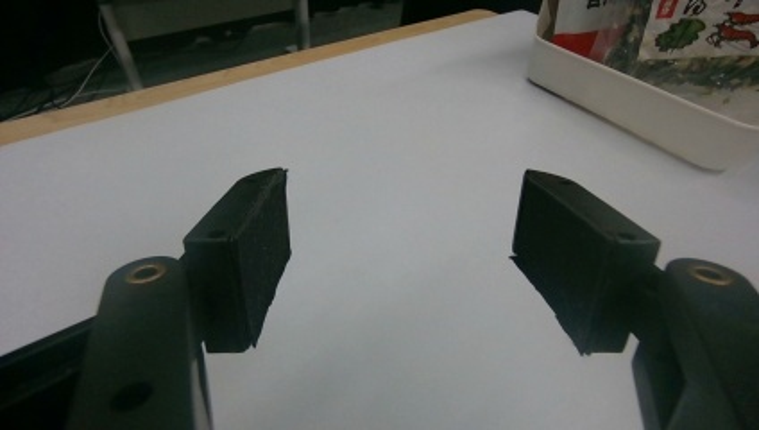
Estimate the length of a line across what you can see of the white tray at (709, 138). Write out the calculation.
Actual size ~ 21.1 cm
Opposite edges: (534, 39), (743, 162)
Apparent size = sqrt((743 - 534)**2 + (162 - 39)**2) = 243 px
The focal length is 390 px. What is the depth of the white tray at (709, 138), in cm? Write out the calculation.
Distance = focal length * actual size / apparent size = 390 * 21.1 / 243 = 33.9 cm
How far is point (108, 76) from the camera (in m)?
1.658
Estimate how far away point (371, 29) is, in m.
2.183
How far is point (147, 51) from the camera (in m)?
1.739
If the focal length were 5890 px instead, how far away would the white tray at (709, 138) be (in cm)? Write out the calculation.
Distance = focal length * actual size / apparent size = 5890 * 21.1 / 243 = 511.4 cm
